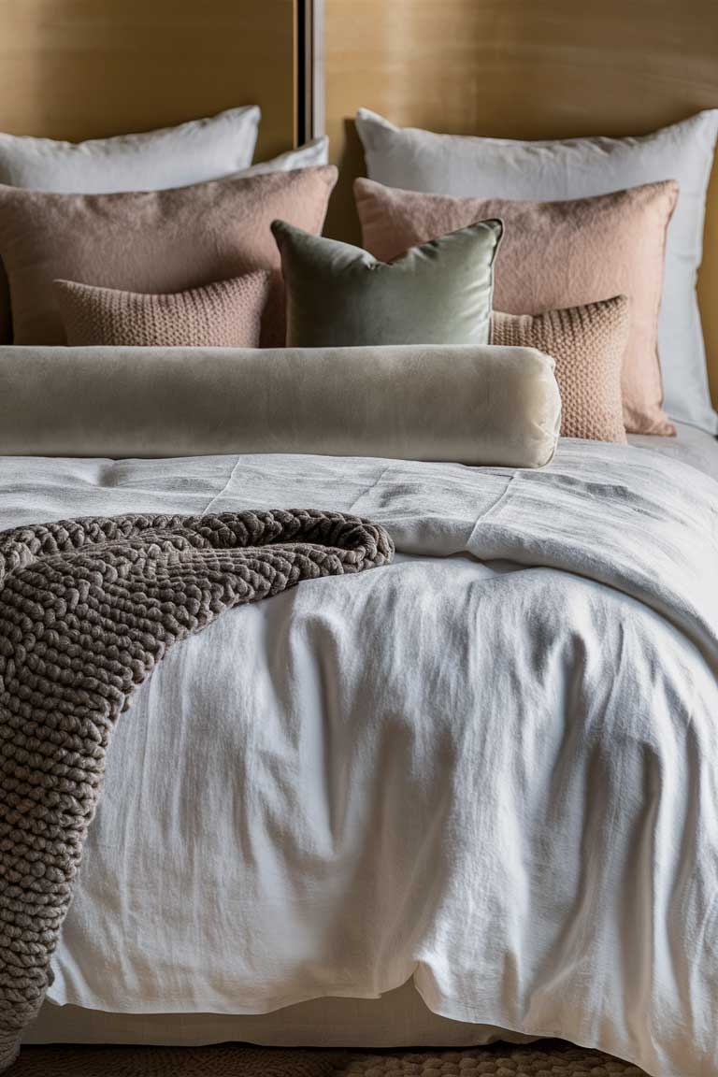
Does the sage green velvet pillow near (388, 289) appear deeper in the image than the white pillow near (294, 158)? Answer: no
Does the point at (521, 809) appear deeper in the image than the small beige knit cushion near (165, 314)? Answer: no
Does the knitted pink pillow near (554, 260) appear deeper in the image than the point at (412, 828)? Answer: yes
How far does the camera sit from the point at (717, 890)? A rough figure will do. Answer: 219 centimeters
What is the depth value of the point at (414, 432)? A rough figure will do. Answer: 290 centimeters
